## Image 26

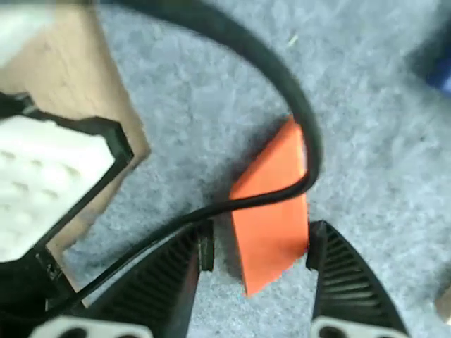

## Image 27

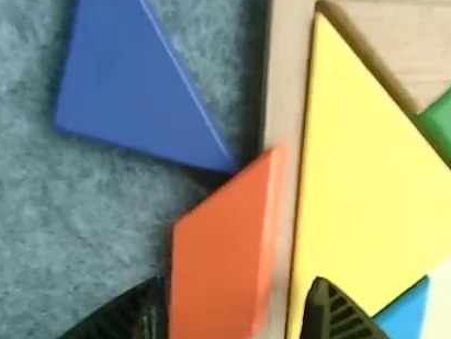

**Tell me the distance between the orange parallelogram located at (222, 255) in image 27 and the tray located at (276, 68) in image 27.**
0.045 metres

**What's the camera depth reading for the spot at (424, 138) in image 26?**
0.098 metres

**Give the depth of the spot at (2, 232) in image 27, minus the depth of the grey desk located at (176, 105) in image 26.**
0.035 metres

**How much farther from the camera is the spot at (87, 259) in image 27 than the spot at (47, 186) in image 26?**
0.040 metres

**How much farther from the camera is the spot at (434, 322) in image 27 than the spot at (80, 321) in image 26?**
0.070 metres

